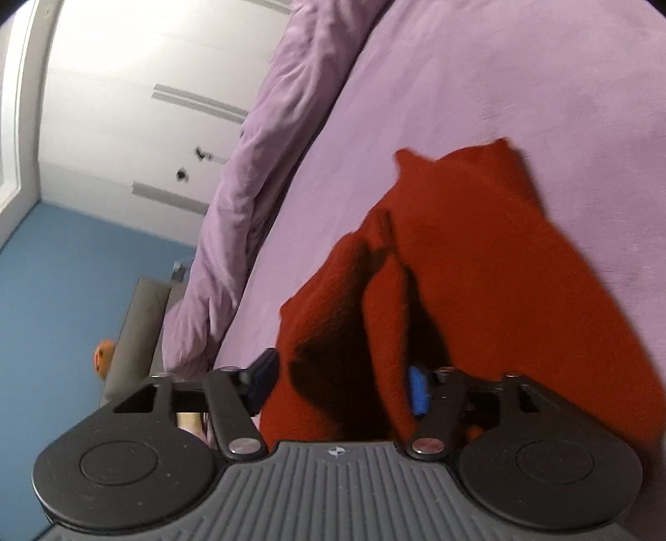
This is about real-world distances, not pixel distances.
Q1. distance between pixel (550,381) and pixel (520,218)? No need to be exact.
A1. Approximately 6 centimetres.

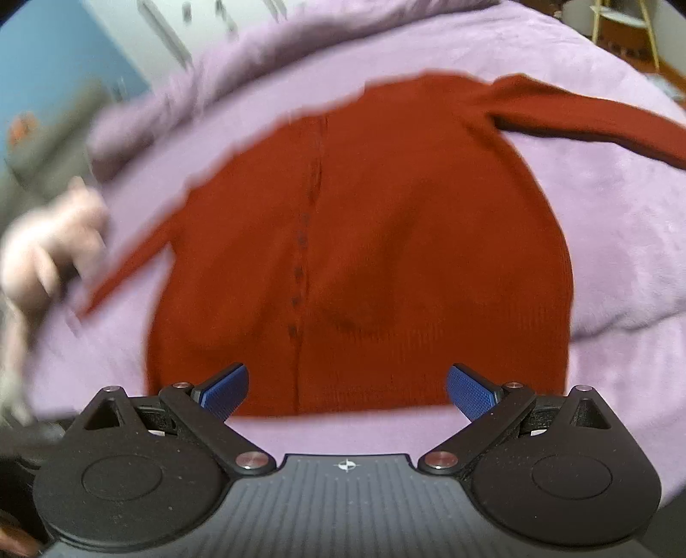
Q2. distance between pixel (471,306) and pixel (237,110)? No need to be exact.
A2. Approximately 85 centimetres.

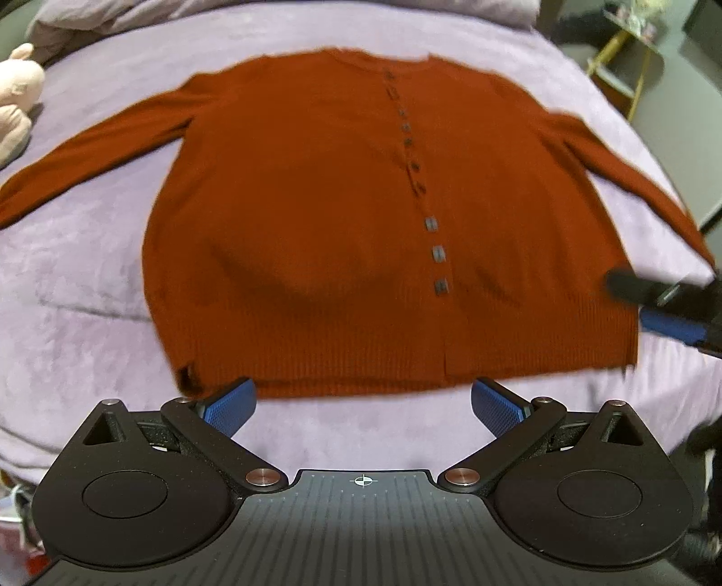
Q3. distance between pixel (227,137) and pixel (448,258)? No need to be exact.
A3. Approximately 26 centimetres.

